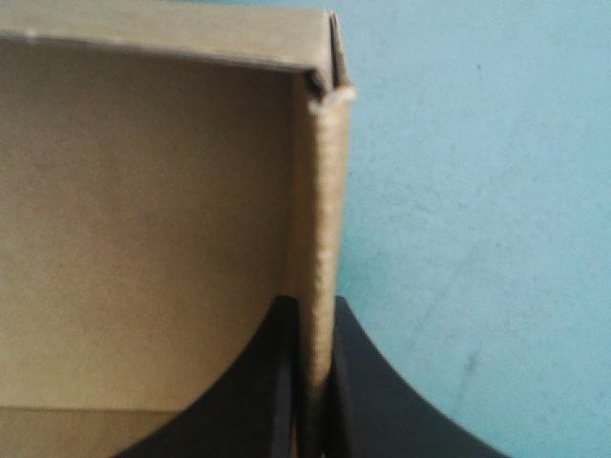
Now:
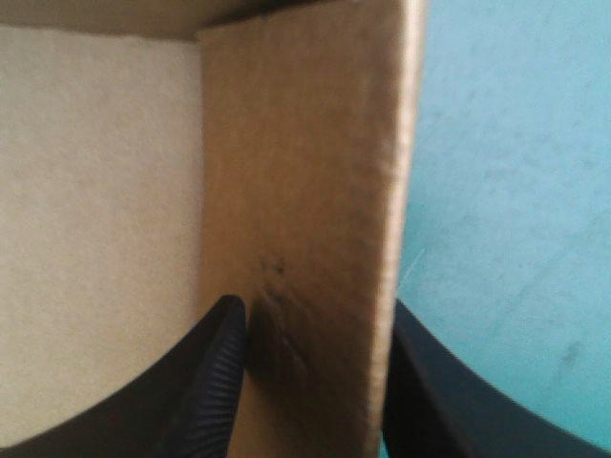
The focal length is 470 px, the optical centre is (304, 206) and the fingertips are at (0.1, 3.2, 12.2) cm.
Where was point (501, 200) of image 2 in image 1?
[403, 238]
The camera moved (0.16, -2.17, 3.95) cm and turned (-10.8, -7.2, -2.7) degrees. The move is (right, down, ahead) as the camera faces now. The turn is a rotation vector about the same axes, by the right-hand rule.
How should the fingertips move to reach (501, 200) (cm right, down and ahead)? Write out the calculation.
Match in image 1: (403, 238)
Lens distortion: small
With the camera's turn undone = (403, 238) rotated by (10.8, 7.2, 2.7) degrees = (468, 155)
Disparity in y = 155 - 200 = -45 px
Pixels from centre = 155 - 206 = -51 px
Depth = (focal length * move down - pixels from centre * move ahead) / disparity = (470 * (-2.17) - (-51) * 3.95) / (-45) = (-1019.9 - (-201.45)) / (-45) = -818.45 / (-45) = 18.2 cm
Right of the camera = (x - centre x) * depth / focal length = (501 - 304) * 18.2 / 470 = 7.6 cm
Down from the camera = (y - centre y) * depth / focal length = (200 - 206) * 18.2 / 470 = -0.2 cm
From the fingertips = (right, down, depth) - fingertips = (7.6, -0.2, 18.2) - (0.1, 3.2, 12.2) = (7.5, -3.4, 6.0) cm
If I closed now, would that point be between the fingertips? no
